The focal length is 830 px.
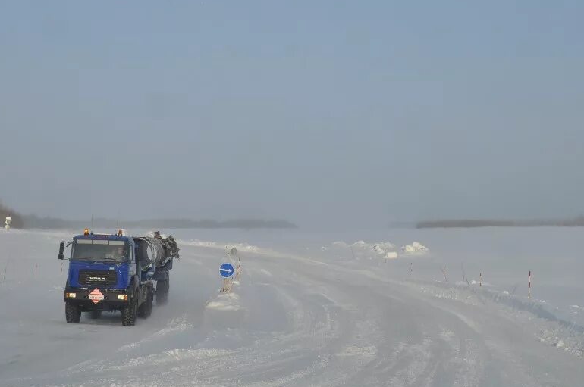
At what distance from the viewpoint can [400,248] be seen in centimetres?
6900

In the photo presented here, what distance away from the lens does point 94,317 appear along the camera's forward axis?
24460 millimetres

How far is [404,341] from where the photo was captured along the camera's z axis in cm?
1856

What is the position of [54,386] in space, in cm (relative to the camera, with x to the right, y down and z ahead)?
(-355, 290, 1242)

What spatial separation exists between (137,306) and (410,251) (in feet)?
144

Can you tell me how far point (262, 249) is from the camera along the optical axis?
6872cm

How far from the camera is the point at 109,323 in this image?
23075mm

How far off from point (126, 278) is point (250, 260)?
30.7m

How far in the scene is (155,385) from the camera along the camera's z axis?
12811mm

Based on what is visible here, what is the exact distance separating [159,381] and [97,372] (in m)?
1.44

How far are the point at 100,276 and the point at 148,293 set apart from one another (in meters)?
2.69

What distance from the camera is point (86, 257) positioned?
22895 millimetres

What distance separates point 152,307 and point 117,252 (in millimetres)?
4424

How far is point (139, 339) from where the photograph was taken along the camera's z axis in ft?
62.6

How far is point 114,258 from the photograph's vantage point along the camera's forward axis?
23011 millimetres

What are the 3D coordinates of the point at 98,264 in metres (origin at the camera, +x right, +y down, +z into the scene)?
(-5.29, 1.96, 22.68)

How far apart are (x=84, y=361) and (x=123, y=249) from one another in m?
8.18

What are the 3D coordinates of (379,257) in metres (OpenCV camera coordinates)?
(6.23, 4.55, 59.14)
